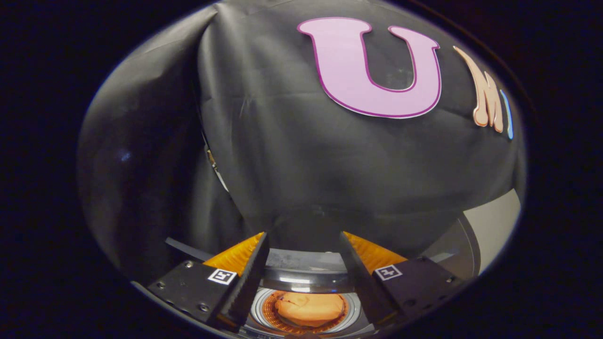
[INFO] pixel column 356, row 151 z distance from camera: 27.2 cm
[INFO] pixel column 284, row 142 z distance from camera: 28.0 cm
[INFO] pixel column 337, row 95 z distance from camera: 21.9 cm
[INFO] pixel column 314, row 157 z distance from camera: 29.1 cm
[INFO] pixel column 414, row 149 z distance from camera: 24.2 cm
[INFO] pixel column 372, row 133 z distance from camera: 24.6 cm
